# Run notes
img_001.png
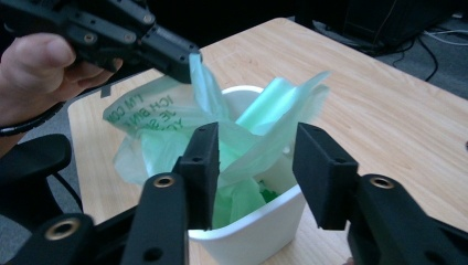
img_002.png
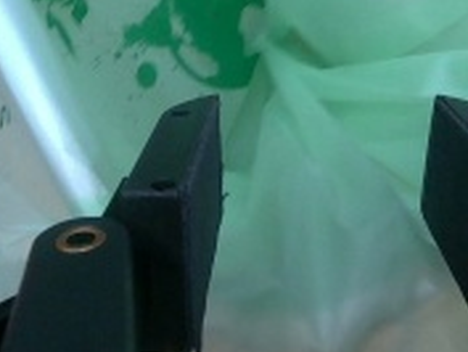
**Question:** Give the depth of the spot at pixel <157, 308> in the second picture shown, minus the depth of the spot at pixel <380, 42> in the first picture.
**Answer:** -55.9 inches.

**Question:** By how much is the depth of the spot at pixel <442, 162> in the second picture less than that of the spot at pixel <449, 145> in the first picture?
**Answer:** 9.7 inches.

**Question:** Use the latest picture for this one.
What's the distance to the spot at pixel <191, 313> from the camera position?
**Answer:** 3.1 inches.

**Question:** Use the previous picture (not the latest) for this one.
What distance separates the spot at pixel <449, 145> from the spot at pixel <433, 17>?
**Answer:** 69.2 inches.

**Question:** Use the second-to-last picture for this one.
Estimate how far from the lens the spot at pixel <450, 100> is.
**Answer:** 15.6 inches.

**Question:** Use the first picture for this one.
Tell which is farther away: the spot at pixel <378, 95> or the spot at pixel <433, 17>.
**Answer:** The spot at pixel <433, 17>.

